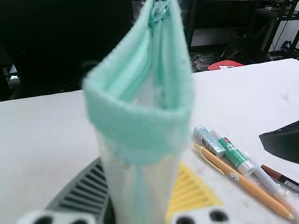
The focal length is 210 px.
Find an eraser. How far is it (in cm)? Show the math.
Location: (208, 141)
Opposite edges: (195, 128), (221, 157)
Size in the image = sqrt((221 - 195)**2 + (157 - 128)**2) = 39 px
Real size ~ 6.2 cm
Distance from the camera = focal length * real size / size in the image = 210 * 6.2 / 39 = 33.4 cm
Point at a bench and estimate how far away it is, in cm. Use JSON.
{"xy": [47, 140], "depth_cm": 32.5}
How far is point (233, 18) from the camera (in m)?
2.299
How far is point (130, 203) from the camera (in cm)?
8.9
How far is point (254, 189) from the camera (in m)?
0.268
